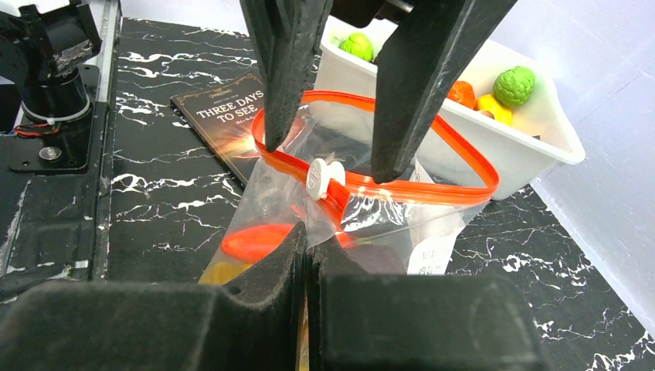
Along the camera's viewing axis, point (165, 260) is 13.7 in out.
Along the camera's viewing axis, point (154, 161) is 16.4 in out.
Along the camera's viewing axis, point (263, 333) is 2.2 in out.
Along the camera's viewing axis, point (180, 75) is 20.9 in out.
Along the camera's viewing axis, point (511, 18) is 28.1 in out.
Along the camera's viewing axis, point (492, 130) is 18.2 in out.
The distance between the lens and point (488, 134) is 18.5 in.
In the real scene, point (511, 18) and point (154, 161) are separated by 29.8 in, point to point.
